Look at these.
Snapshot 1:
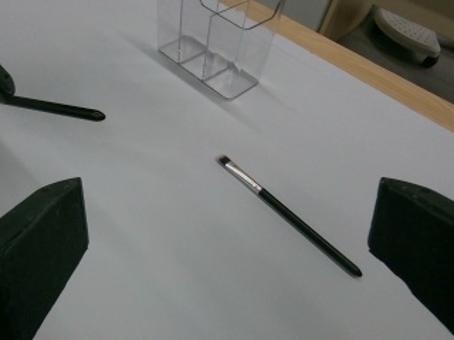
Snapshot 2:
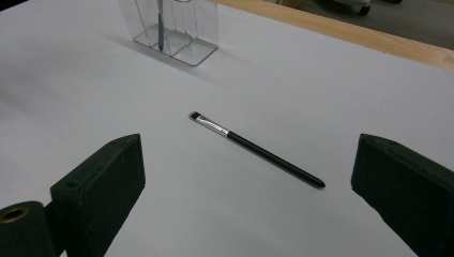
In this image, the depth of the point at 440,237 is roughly 2.4 inches.
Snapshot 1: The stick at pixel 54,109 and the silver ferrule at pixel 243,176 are 6.5 inches apart.
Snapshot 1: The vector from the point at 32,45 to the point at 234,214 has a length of 12.5 inches.
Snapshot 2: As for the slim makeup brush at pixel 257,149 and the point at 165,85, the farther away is the point at 165,85.
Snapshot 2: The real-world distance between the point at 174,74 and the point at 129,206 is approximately 9.8 inches.
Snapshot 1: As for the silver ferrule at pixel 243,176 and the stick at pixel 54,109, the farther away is the silver ferrule.
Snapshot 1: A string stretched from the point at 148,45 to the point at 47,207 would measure 14.5 inches.
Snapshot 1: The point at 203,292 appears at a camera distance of 8.6 inches.
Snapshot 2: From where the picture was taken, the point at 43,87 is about 11.5 inches away.
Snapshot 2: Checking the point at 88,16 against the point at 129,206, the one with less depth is the point at 129,206.
